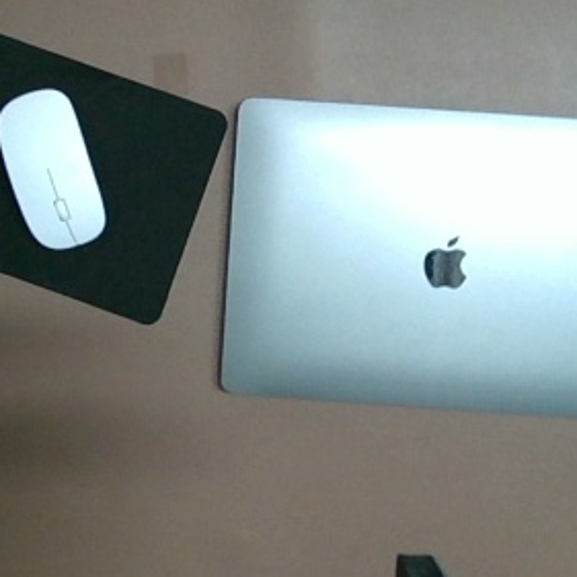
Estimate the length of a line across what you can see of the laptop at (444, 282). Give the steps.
True span ≈ 20.9 cm
Endpoints: (436, 407), (456, 112)
Apparent span = sqrt((456 - 436)^2 + (407 - 112)^2) = 296 px
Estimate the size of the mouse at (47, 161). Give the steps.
True span ≈ 11.2 cm
Endpoints: (26, 92), (74, 247)
Apparent span = sqrt((74 - 26)^2 + (247 - 92)^2) = 162 px
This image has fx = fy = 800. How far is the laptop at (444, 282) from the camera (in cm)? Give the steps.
Distance from the camera = focal length * true span / apparent span = 800 * 20.9 / 296 = 56.5 cm
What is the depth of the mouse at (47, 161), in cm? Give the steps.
Distance from the camera = focal length * true span / apparent span = 800 * 11.2 / 162 = 55.3 cm
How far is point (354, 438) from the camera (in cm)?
58.1
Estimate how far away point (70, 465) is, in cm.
59.0
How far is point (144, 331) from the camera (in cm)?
57.9
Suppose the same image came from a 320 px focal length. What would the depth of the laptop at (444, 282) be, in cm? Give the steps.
Distance from the camera = focal length * true span / apparent span = 320 * 20.9 / 296 = 22.6 cm
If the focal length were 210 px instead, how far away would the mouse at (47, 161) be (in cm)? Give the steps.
Distance from the camera = focal length * true span / apparent span = 210 * 11.2 / 162 = 14.5 cm
